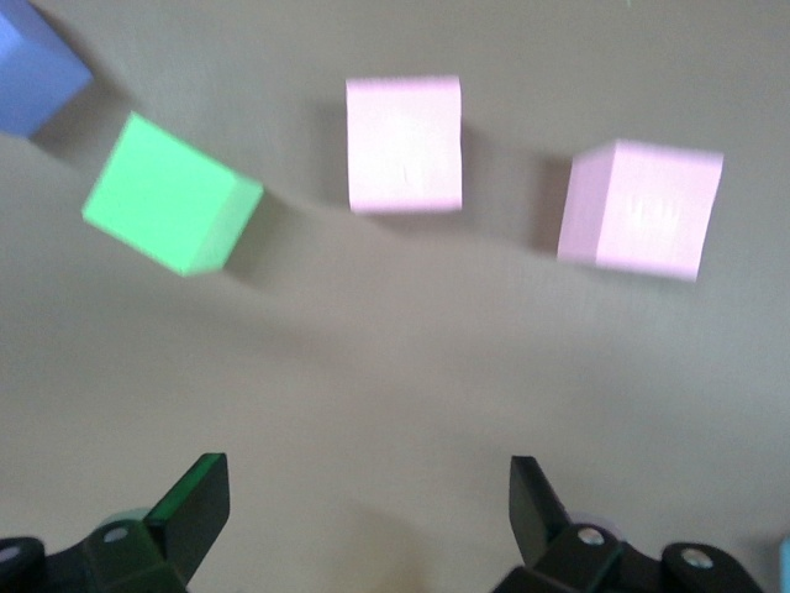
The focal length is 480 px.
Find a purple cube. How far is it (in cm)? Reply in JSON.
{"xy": [42, 73], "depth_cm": 26.8}
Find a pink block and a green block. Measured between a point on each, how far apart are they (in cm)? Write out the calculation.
Pink block: at (404, 120), depth ≈ 24.6 cm
Green block: at (163, 197), depth ≈ 24.8 cm
Offset in the image plane ≈ 13.1 cm
Depth offset = 24.8 - 24.6 = 0.2 cm
Straight-line distance = √(offset in the image plane² + depth offset²) = √(13.1² + 0.2²) = 13.1 cm
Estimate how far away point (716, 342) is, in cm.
33.0
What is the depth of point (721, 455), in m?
0.342
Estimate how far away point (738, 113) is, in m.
0.309
